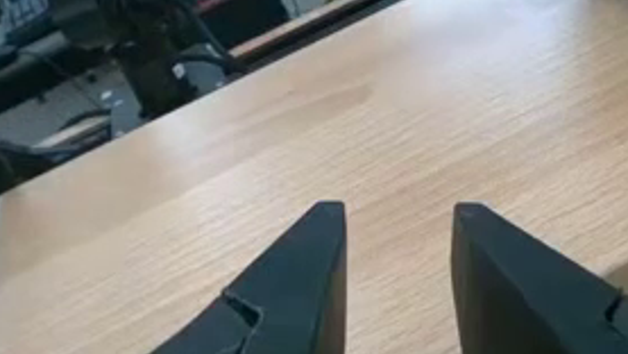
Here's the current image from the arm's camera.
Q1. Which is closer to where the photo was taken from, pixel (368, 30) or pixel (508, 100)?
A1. Pixel (508, 100) is nearer.

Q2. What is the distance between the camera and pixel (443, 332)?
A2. 5.3 inches.

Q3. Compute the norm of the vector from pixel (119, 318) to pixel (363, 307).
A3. 2.6 inches or so.

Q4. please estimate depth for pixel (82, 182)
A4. Pixel (82, 182) sits about 10.7 inches away.

